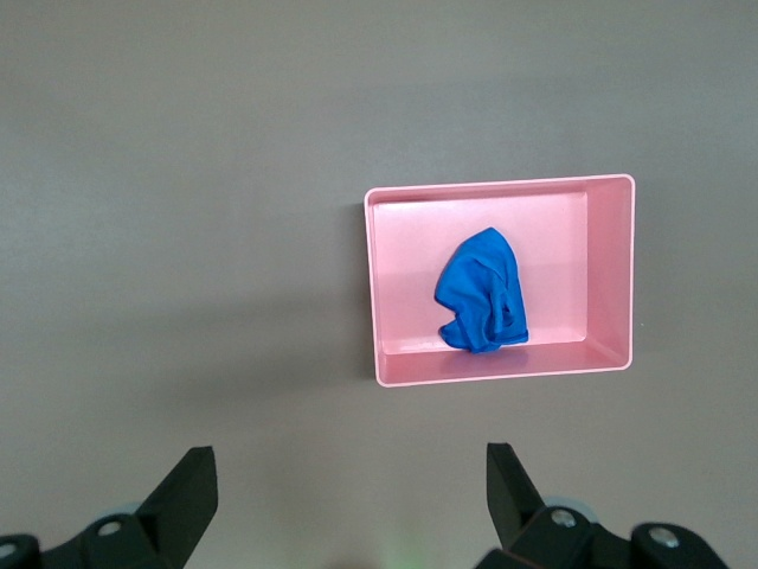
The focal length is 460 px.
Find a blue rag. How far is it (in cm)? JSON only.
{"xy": [482, 291], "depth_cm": 62.1}
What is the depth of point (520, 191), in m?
0.612
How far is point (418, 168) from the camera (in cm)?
62.4
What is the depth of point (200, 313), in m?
0.647
